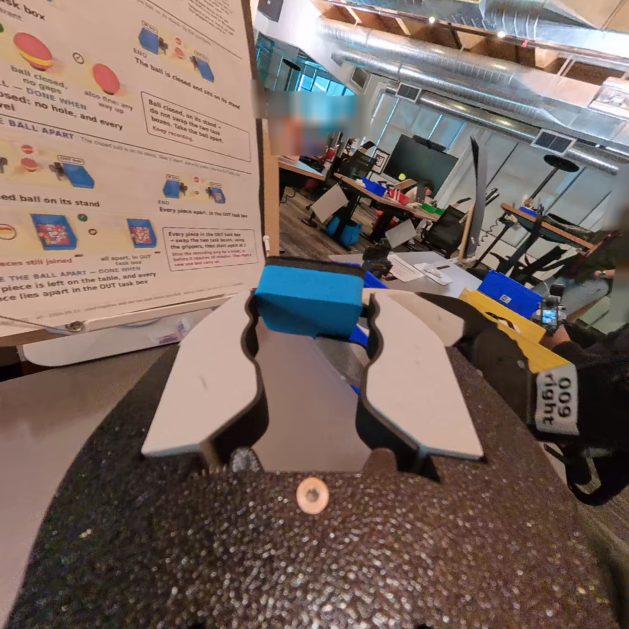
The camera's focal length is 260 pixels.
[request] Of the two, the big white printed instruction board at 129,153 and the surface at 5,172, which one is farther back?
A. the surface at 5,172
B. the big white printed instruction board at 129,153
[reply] B.
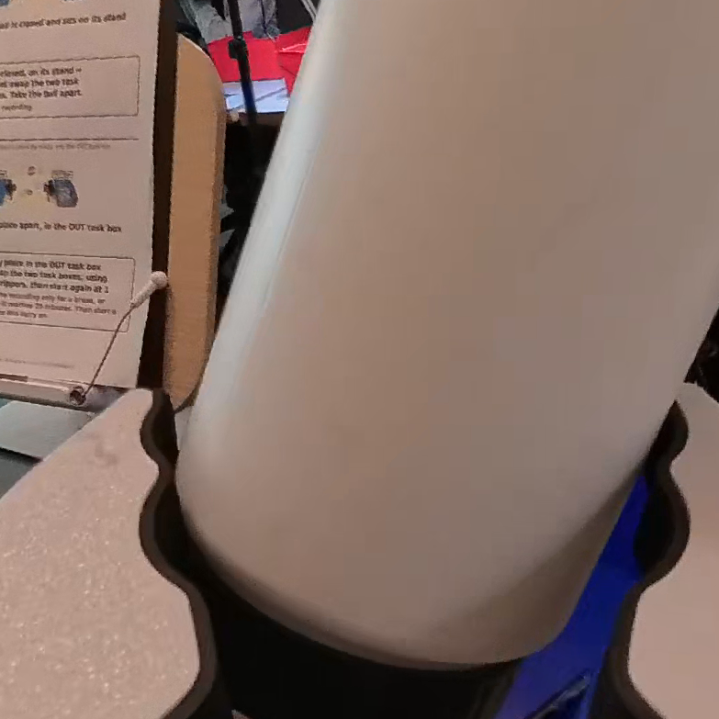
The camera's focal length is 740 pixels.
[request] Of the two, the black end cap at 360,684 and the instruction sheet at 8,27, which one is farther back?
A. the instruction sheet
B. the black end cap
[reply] A.
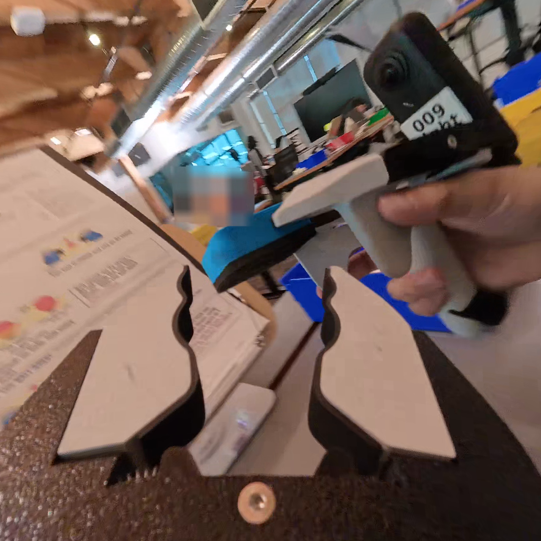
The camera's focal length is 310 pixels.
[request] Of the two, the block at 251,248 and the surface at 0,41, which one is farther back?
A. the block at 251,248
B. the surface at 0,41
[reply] B.
